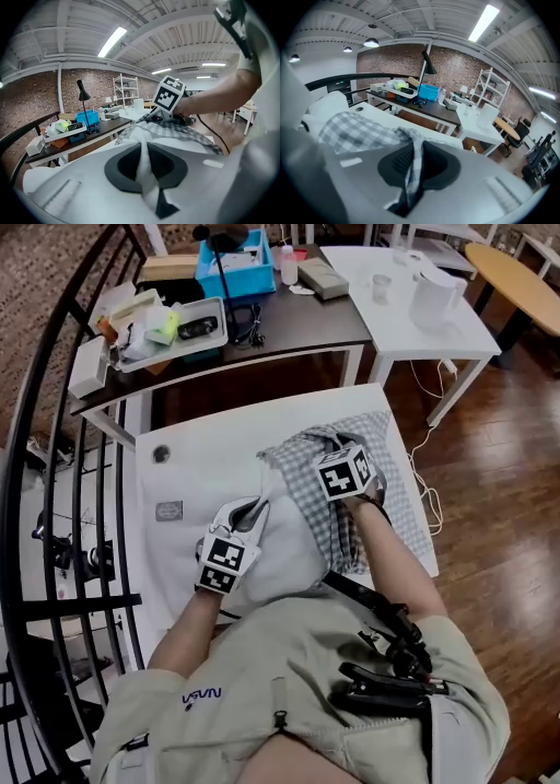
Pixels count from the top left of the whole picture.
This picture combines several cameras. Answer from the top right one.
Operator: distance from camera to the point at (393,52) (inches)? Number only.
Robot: 95.7
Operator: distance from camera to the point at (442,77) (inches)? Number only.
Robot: 91.7
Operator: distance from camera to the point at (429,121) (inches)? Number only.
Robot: 69.8
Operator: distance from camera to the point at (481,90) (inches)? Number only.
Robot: 77.4
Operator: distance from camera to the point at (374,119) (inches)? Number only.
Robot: 13.5
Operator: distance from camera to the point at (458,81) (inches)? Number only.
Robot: 86.1
